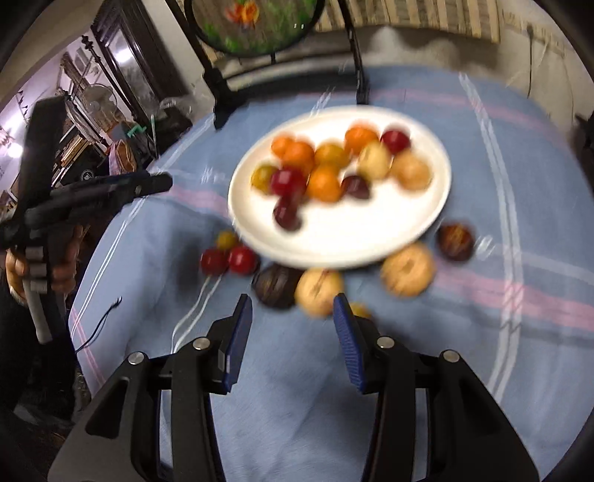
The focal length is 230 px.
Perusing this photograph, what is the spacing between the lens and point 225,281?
0.807 ft

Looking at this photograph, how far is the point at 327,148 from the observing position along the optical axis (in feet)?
0.812

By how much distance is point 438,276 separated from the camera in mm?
172

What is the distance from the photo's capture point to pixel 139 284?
0.946 ft

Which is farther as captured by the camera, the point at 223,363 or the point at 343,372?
the point at 343,372

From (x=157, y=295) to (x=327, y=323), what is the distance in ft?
0.744

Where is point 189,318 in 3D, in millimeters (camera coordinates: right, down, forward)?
(-119, 87, 230)

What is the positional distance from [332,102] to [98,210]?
433mm

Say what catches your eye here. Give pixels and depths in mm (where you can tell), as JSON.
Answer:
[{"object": "white plate", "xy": [353, 230], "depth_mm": 219}, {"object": "round painted panel", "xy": [256, 22]}]

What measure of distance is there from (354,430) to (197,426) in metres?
0.150

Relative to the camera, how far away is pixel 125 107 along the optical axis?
133.6cm

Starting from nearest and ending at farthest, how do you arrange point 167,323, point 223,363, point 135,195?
point 223,363 < point 135,195 < point 167,323

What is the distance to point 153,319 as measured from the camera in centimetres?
24.5

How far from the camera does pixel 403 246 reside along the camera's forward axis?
0.539 ft

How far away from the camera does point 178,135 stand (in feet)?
4.603

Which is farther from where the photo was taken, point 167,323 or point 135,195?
point 167,323

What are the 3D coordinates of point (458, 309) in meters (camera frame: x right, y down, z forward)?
(0.139, 0.057, 0.150)

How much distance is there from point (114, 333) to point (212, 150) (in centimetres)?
38.6
